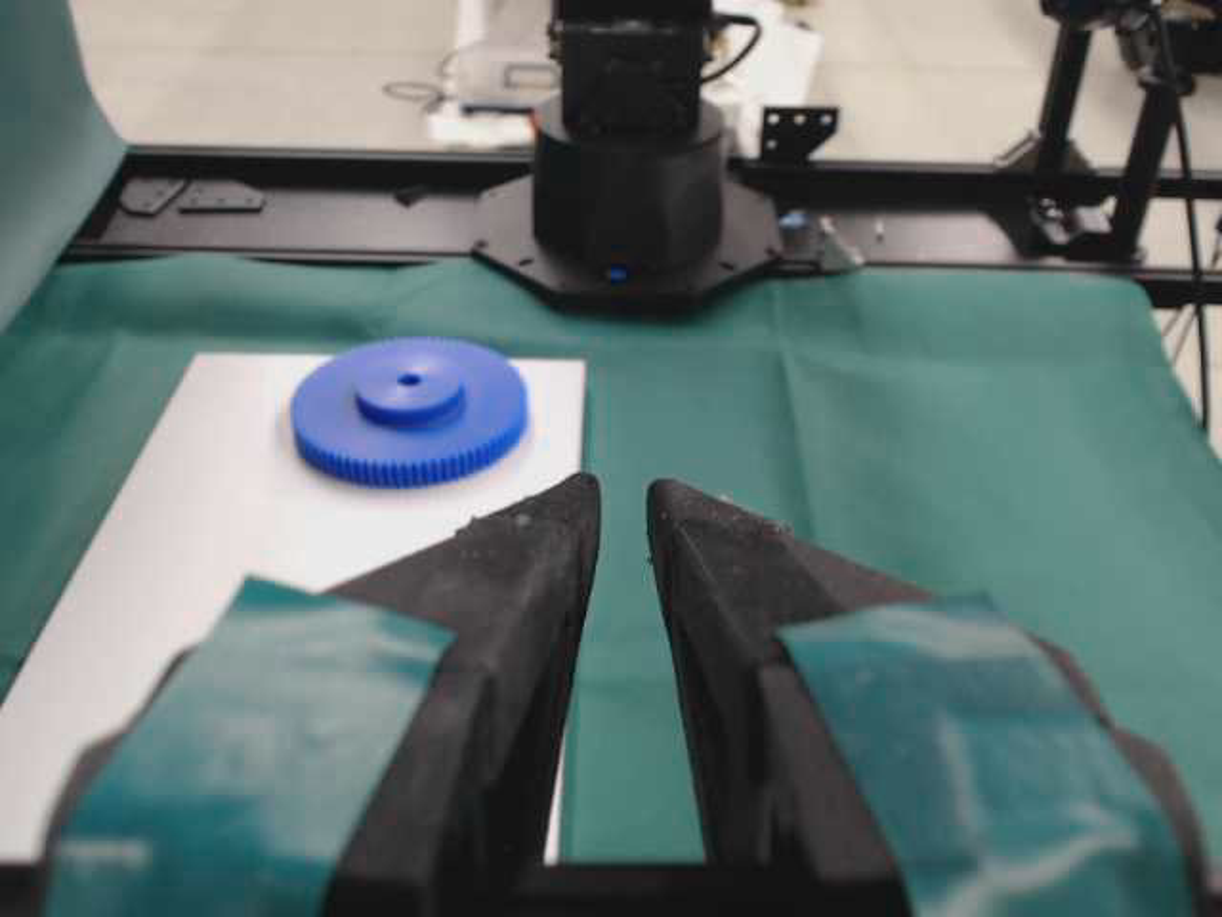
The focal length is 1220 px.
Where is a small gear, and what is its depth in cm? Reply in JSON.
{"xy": [409, 411], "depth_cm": 61.2}
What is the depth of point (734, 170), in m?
0.960
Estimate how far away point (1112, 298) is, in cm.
78.0
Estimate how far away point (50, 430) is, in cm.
64.9
